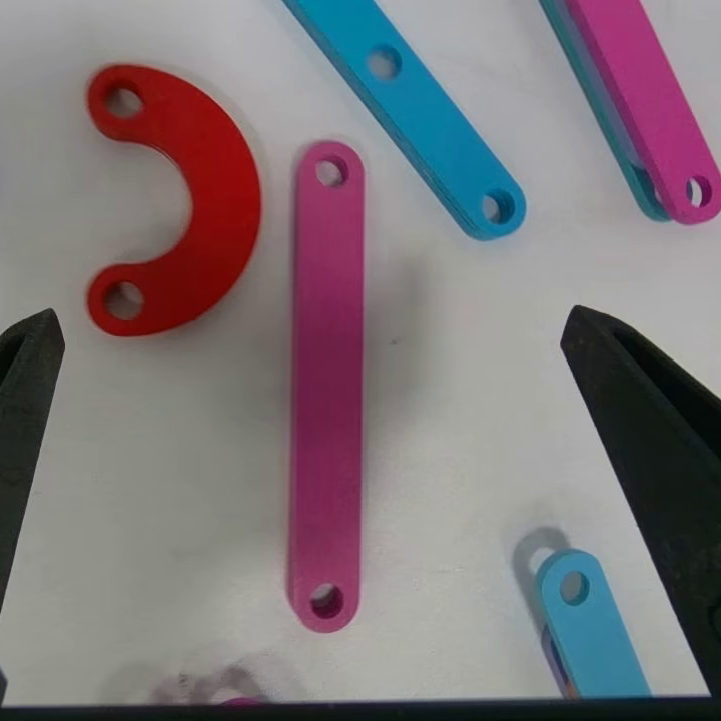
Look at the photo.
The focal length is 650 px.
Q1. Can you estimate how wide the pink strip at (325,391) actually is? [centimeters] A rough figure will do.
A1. 2 centimeters

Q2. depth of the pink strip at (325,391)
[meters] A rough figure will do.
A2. 0.17 meters

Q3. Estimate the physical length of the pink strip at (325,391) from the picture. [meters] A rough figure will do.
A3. 0.13 meters

